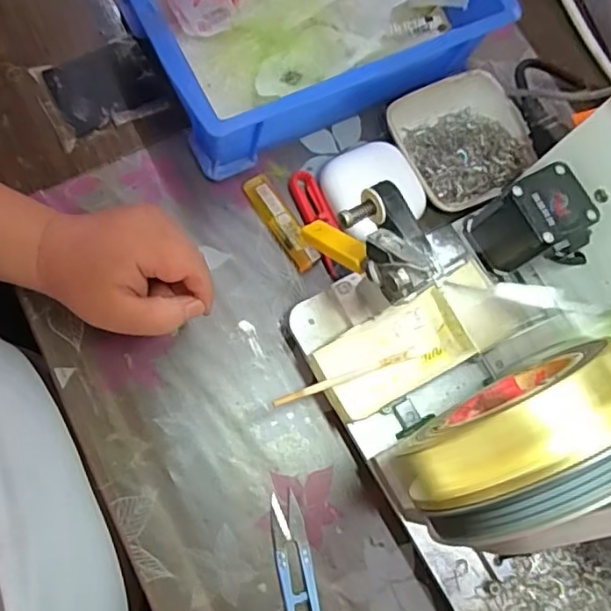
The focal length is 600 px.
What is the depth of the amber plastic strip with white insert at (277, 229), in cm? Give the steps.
Endpoints: (249, 177), (313, 266)
Real size ≈ 7.9 cm
Apparent size = √((313 − 249)² + (266 − 177)²) = 110 px
Distance = focal length × real size / apparent size = 600 × 7.9 / 110 = 43.1 cm
